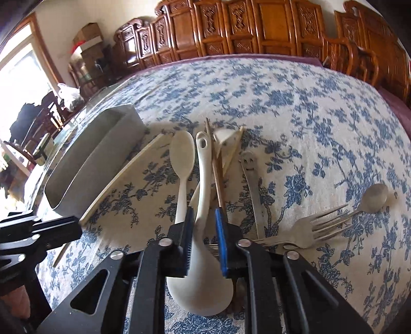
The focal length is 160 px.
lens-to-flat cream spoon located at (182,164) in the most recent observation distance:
177mm
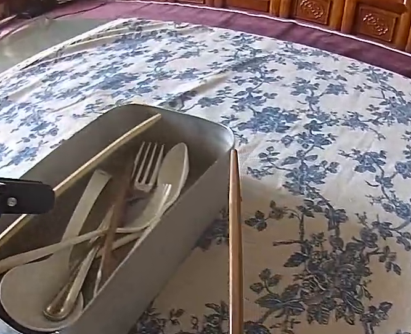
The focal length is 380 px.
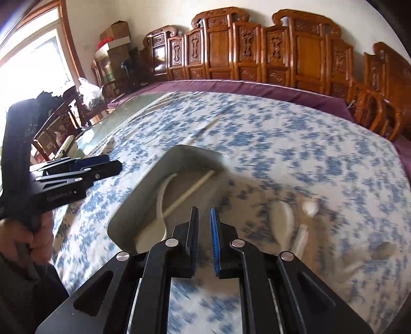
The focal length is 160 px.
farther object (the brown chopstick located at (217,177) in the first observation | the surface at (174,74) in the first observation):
The surface at (174,74) in the first observation
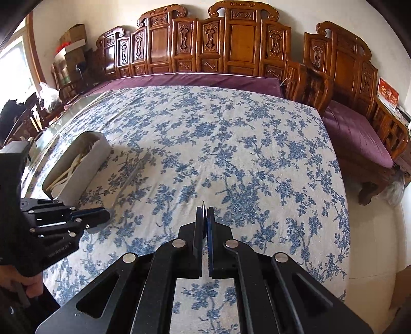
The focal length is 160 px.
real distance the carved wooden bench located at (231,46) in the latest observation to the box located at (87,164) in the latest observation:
1167mm
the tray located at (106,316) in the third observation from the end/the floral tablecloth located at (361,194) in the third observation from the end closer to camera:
The tray
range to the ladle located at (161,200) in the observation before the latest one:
267mm
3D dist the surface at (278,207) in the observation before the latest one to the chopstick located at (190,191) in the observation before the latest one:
153mm
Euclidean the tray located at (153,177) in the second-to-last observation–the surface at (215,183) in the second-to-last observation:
111mm
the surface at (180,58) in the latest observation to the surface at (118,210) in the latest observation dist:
1274mm
